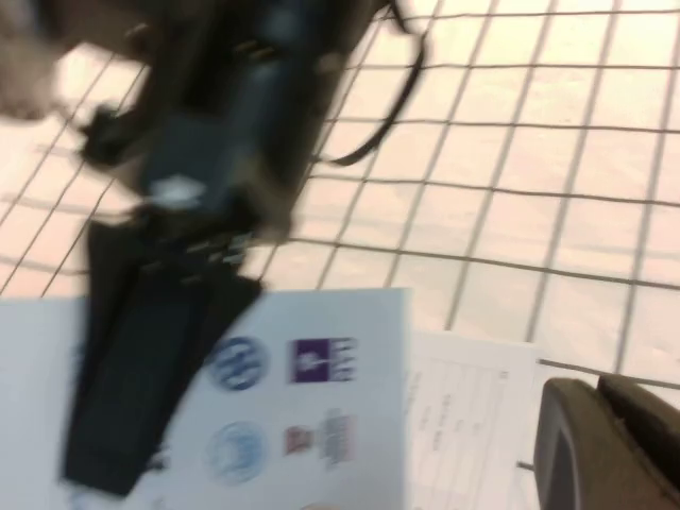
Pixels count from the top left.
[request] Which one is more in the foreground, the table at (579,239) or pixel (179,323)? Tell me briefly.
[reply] Closer: pixel (179,323)
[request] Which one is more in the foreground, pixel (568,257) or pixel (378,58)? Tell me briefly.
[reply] Closer: pixel (568,257)
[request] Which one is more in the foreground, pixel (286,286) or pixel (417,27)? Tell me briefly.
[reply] Closer: pixel (286,286)
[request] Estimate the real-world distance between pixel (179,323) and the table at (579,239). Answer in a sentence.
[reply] It comes to 9.5 inches.
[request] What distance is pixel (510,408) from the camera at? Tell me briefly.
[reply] Roughly 12.3 inches.
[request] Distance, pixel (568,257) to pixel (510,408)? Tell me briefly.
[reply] About 3.6 inches apart.
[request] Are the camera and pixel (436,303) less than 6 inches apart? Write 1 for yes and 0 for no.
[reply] 0
